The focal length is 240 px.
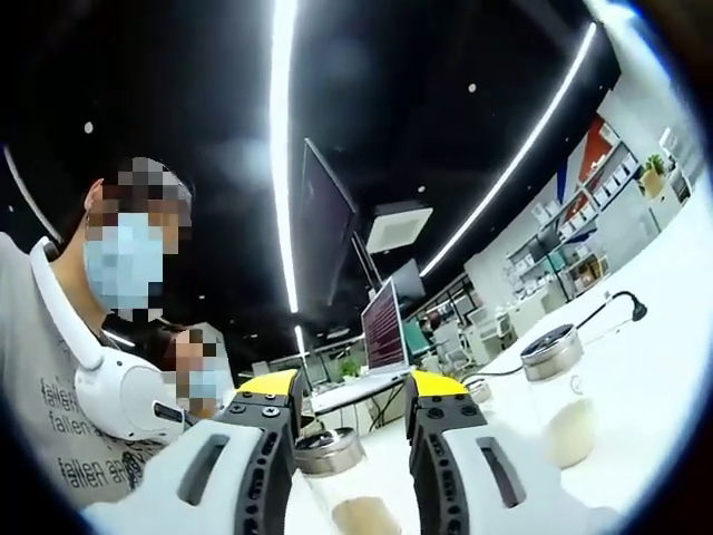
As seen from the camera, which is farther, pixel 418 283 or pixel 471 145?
pixel 471 145

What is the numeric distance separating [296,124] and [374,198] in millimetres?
1434

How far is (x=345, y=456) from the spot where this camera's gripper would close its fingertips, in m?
0.087

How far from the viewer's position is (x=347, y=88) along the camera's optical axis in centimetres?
153.8

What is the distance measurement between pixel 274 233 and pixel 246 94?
179.6cm

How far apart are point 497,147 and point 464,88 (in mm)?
1275

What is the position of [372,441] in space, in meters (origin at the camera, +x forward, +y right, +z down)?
(0.402, 0.039, 0.381)

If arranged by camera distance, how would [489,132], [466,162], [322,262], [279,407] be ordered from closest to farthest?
[279,407], [322,262], [489,132], [466,162]

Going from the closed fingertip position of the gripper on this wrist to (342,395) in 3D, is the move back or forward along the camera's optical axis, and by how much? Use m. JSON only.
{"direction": "forward", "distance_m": 0.418}

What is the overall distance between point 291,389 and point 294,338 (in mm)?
5594

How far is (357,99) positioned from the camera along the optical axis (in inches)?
65.25

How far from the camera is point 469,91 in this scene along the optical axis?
173.6 cm

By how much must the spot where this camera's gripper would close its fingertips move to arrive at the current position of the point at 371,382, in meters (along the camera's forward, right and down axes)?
(0.473, 0.037, 0.273)

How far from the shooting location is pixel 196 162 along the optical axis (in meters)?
1.630

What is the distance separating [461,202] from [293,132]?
2.902 metres

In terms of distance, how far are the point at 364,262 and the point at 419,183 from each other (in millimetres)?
2410

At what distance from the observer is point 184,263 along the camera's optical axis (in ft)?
8.596

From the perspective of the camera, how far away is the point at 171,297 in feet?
10.118

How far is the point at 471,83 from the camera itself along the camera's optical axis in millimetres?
1617

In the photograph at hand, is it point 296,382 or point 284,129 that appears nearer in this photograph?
point 296,382

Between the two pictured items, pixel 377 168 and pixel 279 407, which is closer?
pixel 279 407

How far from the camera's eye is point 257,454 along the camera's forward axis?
0.141 feet

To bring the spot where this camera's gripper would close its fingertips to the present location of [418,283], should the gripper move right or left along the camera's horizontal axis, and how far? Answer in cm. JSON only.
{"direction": "right", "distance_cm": 51.8}

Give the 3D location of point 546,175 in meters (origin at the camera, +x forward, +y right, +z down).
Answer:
(3.579, 4.249, -2.009)

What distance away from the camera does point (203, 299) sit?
3.497 m

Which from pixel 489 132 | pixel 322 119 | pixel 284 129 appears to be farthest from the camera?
pixel 489 132

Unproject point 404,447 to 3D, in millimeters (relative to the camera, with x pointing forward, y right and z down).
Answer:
(313, 89, 318)
